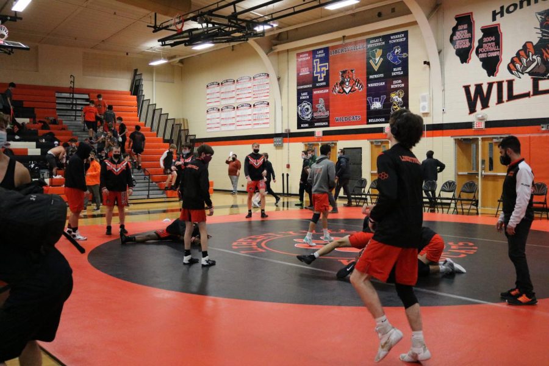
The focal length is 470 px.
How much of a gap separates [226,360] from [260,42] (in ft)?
59.8

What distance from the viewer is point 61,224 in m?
2.34

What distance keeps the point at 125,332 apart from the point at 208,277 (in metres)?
2.05

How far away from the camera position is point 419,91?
15.7 meters

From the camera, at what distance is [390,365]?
11.0ft

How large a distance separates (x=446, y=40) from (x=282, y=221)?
330 inches

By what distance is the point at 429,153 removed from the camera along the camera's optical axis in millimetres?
14172

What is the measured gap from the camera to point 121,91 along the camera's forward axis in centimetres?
2536

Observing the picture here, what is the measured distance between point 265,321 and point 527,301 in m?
2.68

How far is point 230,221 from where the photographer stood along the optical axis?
11680mm

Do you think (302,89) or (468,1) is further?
(302,89)

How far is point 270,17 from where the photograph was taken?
59.4ft

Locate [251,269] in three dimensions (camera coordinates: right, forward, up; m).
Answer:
(-0.31, 6.43, -1.18)

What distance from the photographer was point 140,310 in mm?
4652

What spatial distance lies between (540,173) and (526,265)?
9.66 metres

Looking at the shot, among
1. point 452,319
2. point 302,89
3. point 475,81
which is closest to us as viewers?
point 452,319

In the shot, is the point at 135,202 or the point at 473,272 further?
the point at 135,202

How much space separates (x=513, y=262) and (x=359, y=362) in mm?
2412

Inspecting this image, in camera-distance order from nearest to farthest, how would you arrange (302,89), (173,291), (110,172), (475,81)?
(173,291), (110,172), (475,81), (302,89)

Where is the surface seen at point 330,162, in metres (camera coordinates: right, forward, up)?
(0.97, 8.20, 0.35)

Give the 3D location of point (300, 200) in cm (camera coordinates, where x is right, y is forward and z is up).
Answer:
(85, 1552, -57)

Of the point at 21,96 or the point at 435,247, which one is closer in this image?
the point at 435,247

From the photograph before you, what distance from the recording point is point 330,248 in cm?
611
